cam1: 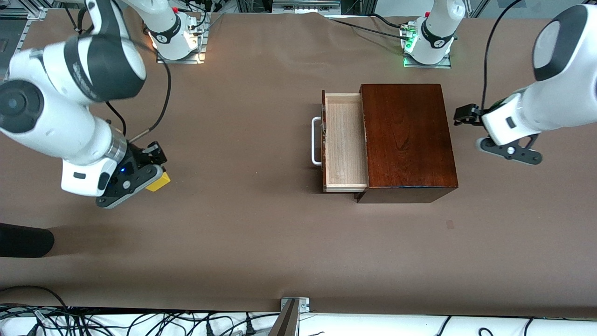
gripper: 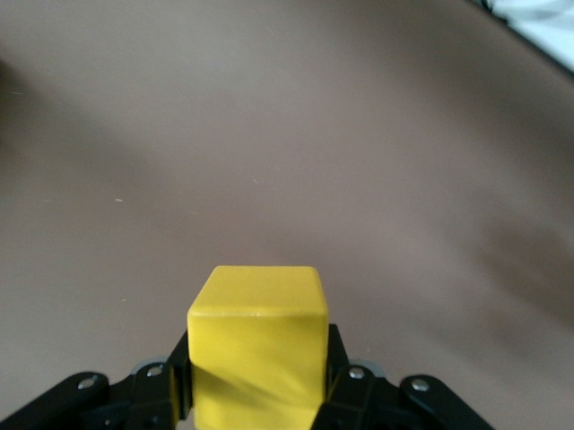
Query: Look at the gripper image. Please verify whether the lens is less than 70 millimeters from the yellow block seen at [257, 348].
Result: No.
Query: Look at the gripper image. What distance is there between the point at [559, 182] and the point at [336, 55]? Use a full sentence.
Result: A straight line from the point at [559, 182] to the point at [336, 55] would be 345 millimeters long.
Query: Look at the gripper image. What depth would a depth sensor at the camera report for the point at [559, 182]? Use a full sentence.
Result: Along the camera's viewing axis, the point at [559, 182] is 465 millimeters out.
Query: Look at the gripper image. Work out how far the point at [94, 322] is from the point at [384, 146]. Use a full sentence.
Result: The direct distance between the point at [94, 322] and the point at [384, 146] works out to 493 millimeters.
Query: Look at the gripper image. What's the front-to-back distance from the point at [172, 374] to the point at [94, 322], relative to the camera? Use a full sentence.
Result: Relative to the point at [172, 374], the point at [94, 322] is further back by 399 millimeters.
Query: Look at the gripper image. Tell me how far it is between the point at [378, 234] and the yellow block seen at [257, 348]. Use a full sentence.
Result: The yellow block seen at [257, 348] lies at a distance from the point at [378, 234] of about 380 millimeters.
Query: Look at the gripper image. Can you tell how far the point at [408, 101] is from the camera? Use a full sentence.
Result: The point at [408, 101] lies at roughly 454 millimeters from the camera.
